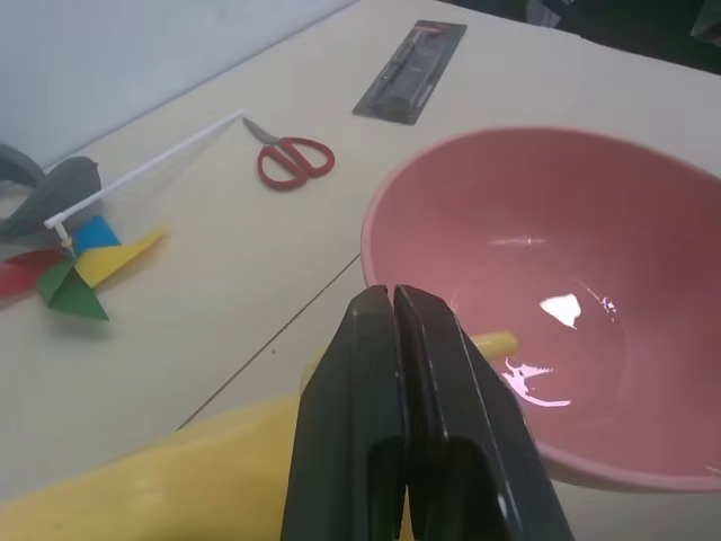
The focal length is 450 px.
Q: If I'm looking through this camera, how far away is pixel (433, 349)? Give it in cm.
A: 6.8
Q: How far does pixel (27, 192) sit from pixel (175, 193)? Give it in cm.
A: 17.2
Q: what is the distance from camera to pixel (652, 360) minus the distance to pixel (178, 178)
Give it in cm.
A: -32.1
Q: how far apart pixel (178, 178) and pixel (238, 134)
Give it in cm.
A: 9.8
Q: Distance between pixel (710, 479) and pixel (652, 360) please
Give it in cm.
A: 8.9
